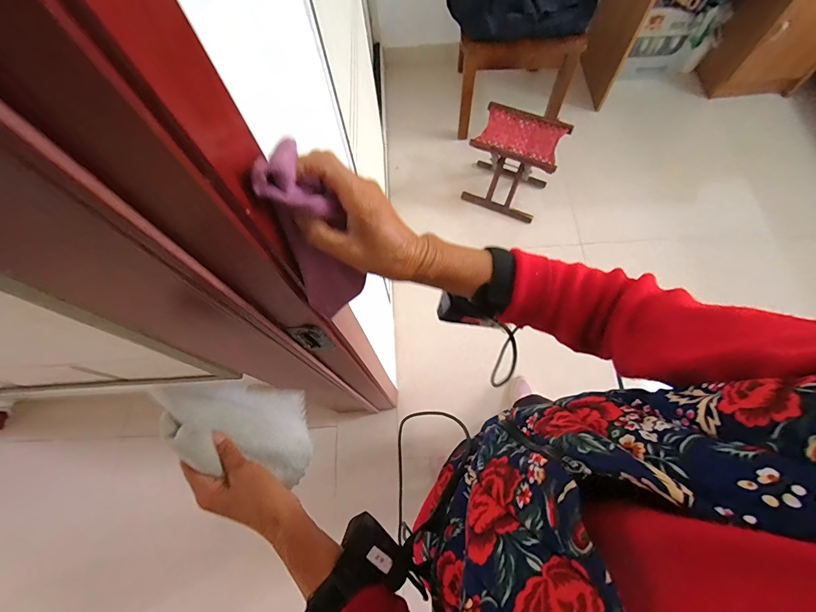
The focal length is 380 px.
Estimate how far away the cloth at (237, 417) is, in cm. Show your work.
Opposite edges: (160, 420), (311, 440)
Real span ≈ 17.7 cm
Apparent span = √((311 - 160)² + (440 - 420)²) = 152 px
Depth = focal length · real span / apparent span = 380 · 17.7 / 152 = 44.2 cm
